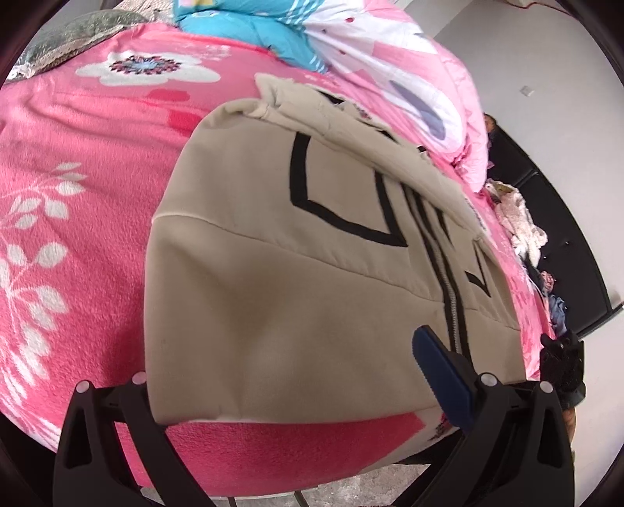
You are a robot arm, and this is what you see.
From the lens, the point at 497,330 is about 0.232 m away.
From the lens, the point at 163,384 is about 0.066 m away.
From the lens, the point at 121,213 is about 0.100 m away.
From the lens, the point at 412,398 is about 0.128 m away.
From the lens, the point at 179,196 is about 0.110 m away.
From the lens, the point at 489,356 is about 0.199 m away.
